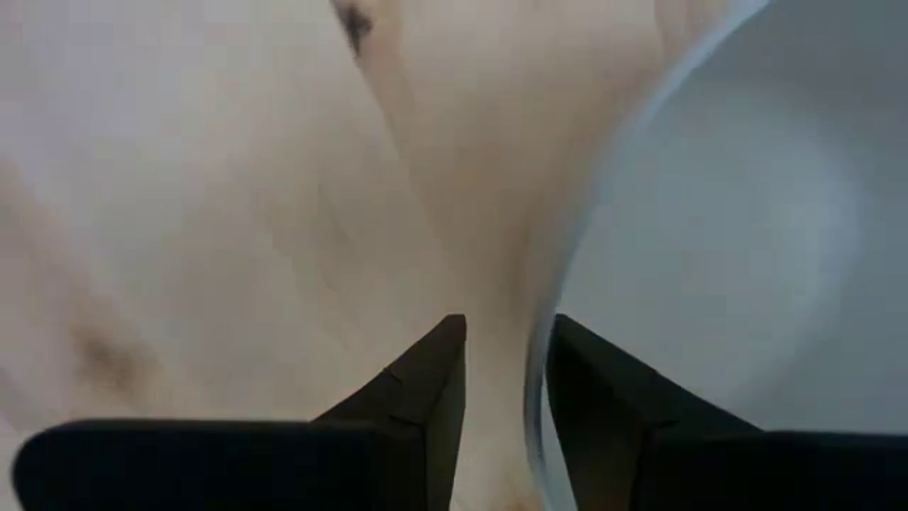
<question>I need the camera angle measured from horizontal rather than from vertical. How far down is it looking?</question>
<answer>70 degrees.</answer>
